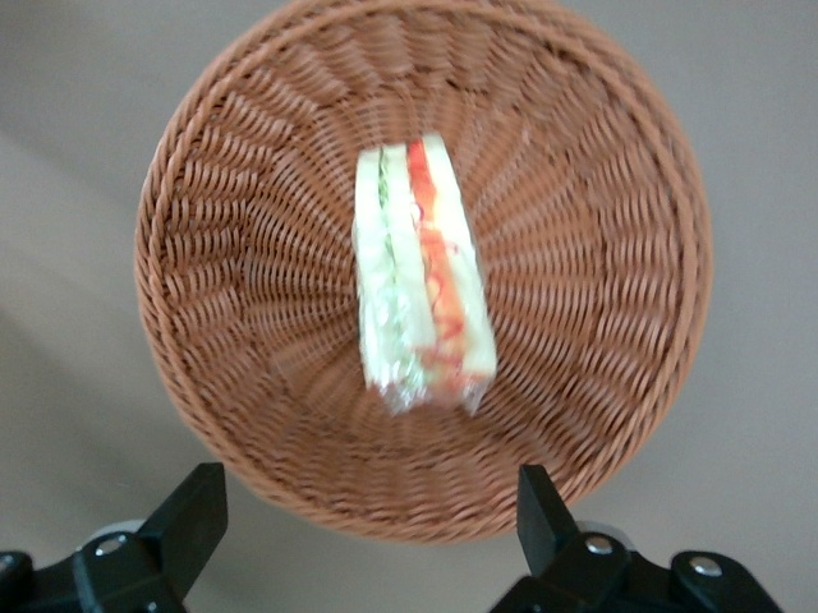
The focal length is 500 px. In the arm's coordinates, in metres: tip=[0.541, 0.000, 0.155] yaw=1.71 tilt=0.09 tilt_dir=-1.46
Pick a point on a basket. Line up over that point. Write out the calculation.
Basket: at (563, 268)
Where the gripper would land: (397, 405)
Offset right in the image ≈ 0.090 m
Offset up in the image ≈ 0.056 m
Image right, in the arm's axes = (cos(yaw), sin(yaw)) = (cos(1.71), sin(1.71)) = (-0.139, 0.990)
Image up, in the arm's axes = (-sin(yaw), cos(yaw)) = (-0.990, -0.139)
Move = offset right · image right + offset up · image up = 0.090 · (-0.139, 0.990) + 0.056 · (-0.990, -0.139) = (-0.068, 0.081) m
Target = tip + move = (0.541, 0.000) + (-0.068, 0.081) = (0.473, 0.081) m
Length of the move = √((-0.068)² + 0.081²) = 0.106 m
Lined up before the move (within 0.02 m)? 0.106 ≥ 0.02, so no
